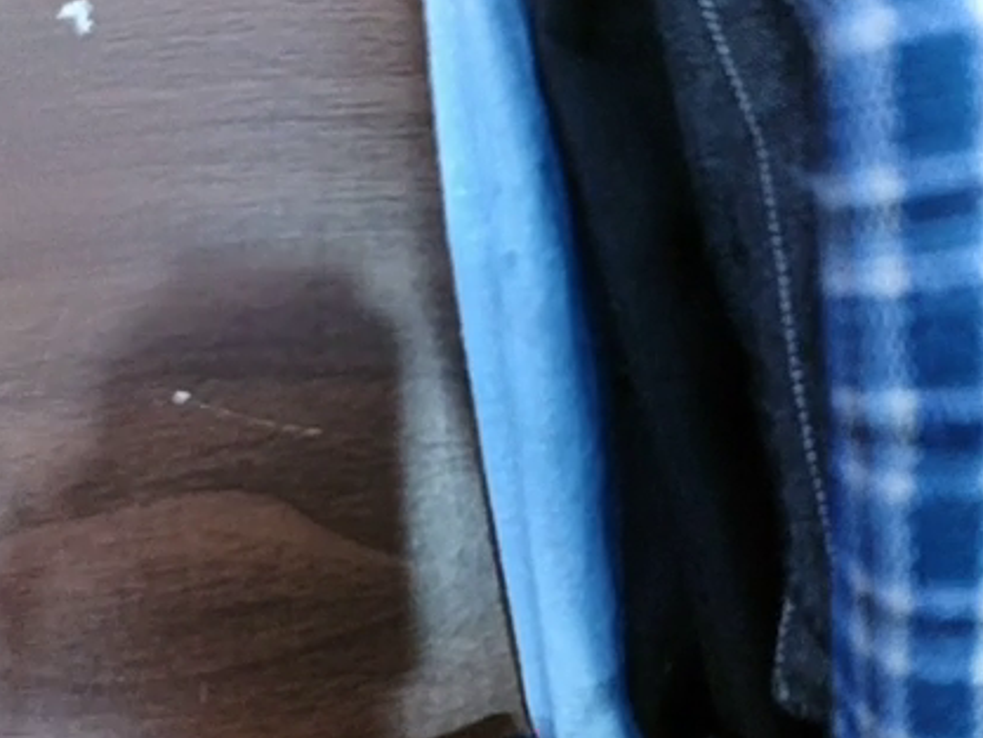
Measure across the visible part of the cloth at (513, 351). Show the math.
Physical size ~ 1.5 cm
Edges: (467, 360), (588, 339)
Size in the image = sqrt((588 - 467)**2 + (360 - 339)**2) = 123 px
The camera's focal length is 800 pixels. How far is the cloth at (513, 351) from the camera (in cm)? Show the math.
Depth = focal length * physical size / size in the image = 800 * 1.5 / 123 = 9.8 cm
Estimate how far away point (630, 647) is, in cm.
9.0
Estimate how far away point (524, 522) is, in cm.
9.3
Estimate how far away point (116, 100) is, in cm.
8.6
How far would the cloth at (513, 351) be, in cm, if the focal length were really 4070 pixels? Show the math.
Depth = focal length * physical size / size in the image = 4070 * 1.5 / 123 = 49.6 cm
